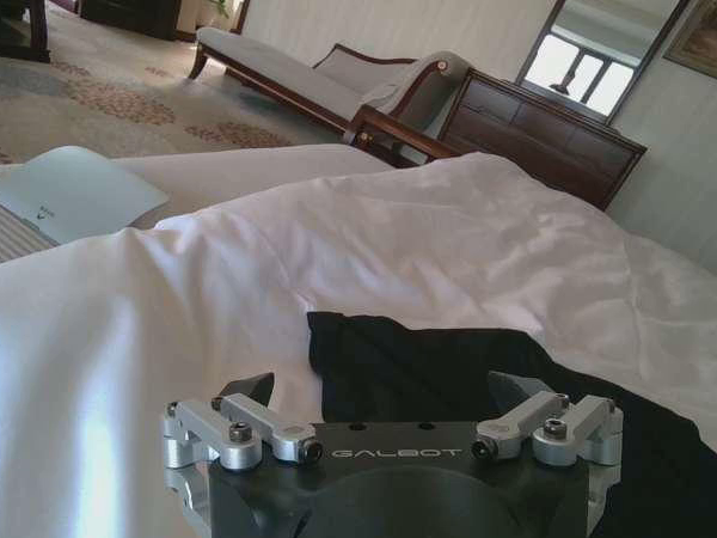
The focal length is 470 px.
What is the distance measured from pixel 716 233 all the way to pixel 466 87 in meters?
1.862

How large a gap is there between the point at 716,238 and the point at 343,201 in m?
3.391

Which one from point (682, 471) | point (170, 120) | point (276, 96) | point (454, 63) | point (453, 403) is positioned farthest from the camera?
point (276, 96)

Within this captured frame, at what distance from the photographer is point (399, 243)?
21.97 inches

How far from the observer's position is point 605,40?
299.8 centimetres

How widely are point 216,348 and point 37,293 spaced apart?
10.9cm

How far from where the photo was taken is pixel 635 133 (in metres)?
3.067

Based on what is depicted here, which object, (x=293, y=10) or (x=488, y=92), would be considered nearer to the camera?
(x=488, y=92)

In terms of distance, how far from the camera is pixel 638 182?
10.265 ft

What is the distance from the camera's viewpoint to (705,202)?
3.004m

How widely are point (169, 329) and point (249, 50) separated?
3416 mm

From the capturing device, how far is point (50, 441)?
19.8 cm

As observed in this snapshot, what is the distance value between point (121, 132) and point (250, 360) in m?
2.198

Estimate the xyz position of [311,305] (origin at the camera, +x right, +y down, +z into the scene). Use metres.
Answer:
(-0.039, 0.031, 0.394)

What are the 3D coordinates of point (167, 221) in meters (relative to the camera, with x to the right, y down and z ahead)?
(-0.166, -0.041, 0.411)

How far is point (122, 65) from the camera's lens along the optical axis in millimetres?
3066

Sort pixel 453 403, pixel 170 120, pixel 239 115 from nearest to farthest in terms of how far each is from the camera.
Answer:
pixel 453 403 < pixel 170 120 < pixel 239 115

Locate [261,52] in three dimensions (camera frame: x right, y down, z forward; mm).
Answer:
(-696, -1552, 3371)

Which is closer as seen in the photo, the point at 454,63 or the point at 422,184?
the point at 422,184

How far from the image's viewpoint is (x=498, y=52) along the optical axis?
327.4cm

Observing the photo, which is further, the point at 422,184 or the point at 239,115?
the point at 239,115

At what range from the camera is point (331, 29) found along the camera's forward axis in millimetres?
3718

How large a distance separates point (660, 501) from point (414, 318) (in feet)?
0.780
